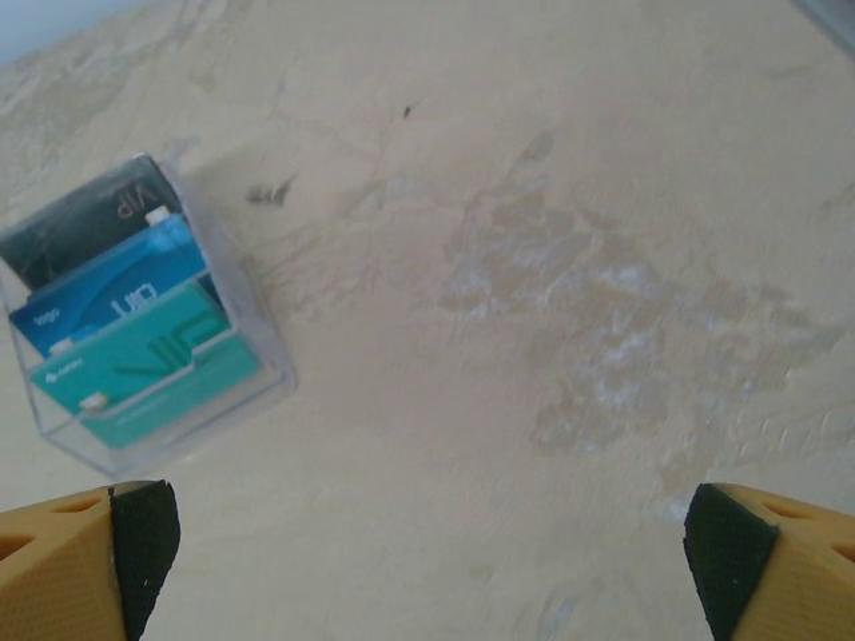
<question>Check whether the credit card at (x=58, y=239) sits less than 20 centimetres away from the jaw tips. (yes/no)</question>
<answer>No</answer>
